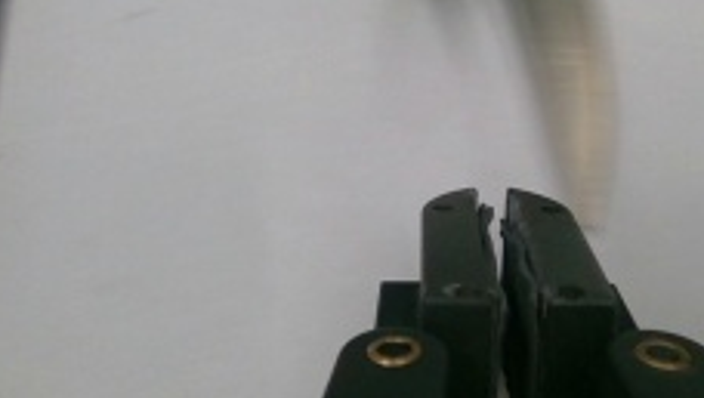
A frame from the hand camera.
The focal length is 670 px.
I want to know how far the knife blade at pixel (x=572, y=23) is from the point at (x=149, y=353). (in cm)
10.9 cm.
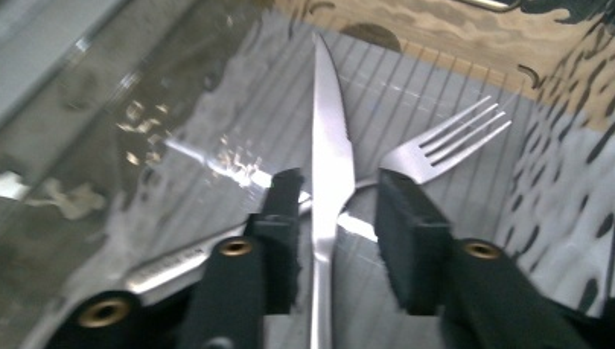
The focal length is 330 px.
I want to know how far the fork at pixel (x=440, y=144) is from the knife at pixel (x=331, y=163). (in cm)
6.2 cm.
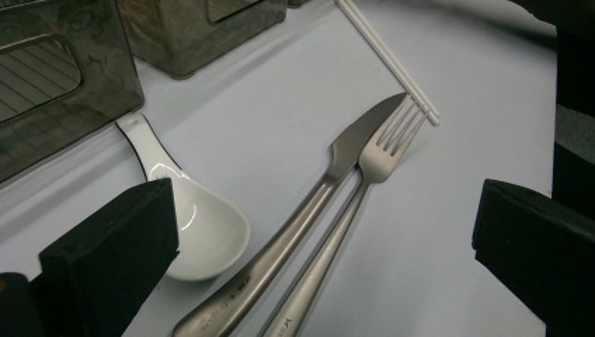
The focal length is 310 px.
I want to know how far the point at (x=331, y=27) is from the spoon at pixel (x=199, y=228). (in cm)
25.4 cm.
